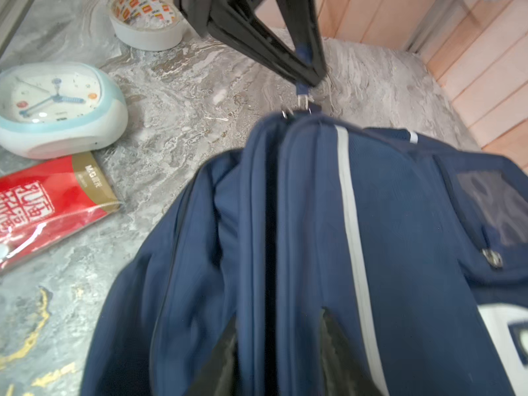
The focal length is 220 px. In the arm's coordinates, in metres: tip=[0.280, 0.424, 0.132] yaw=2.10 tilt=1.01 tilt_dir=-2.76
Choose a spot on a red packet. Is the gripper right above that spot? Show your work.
Red packet: pixel (42, 202)
Where the gripper would land: (278, 320)
Error right in the picture ≈ -0.184 m
Error up in the picture ≈ 0.088 m
Picture right, in the arm's axes = (cos(yaw), sin(yaw)) = (cos(2.10), sin(2.10)) = (-0.505, 0.863)
Picture up, in the arm's axes = (-sin(yaw), cos(yaw)) = (-0.863, -0.505)
Move = error right * picture right + error up * picture up = -0.184 * (-0.505, 0.863) + 0.088 * (-0.863, -0.505) = (0.017, -0.203) m
Target = tip + move = (0.280, 0.424) + (0.017, -0.203) = (0.297, 0.221) m
Distance to move = sqrt(0.017^2 + (-0.203)^2) = 0.204 m
Lined up (within 0.02 m)? 0.204 >= 0.02, so no
